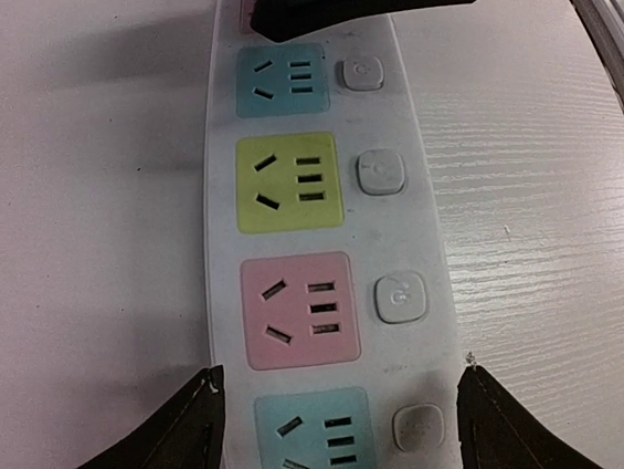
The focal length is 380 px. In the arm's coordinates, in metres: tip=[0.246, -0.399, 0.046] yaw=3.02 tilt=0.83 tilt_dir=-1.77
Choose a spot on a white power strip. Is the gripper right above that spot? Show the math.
White power strip: at (335, 342)
Going straight down, the gripper lands at: (339, 388)
Gap right in the image: about -0.001 m
Gap up in the image: about 0.014 m
Image right, in the arm's axes = (cos(yaw), sin(yaw)) = (cos(3.02), sin(3.02)) = (-0.993, 0.121)
Image up, in the arm's axes = (-sin(yaw), cos(yaw)) = (-0.121, -0.993)
Move = gap right * image right + gap up * image up = -0.001 * (-0.993, 0.121) + 0.014 * (-0.121, -0.993) = (-0.001, -0.014) m
Goal = tip + move = (0.246, -0.399) + (-0.001, -0.014) = (0.245, -0.413) m
Distance to move = sqrt((-0.001)^2 + (-0.014)^2) = 0.014 m
Lined up (within 0.02 m)? 0.014 < 0.02, so yes
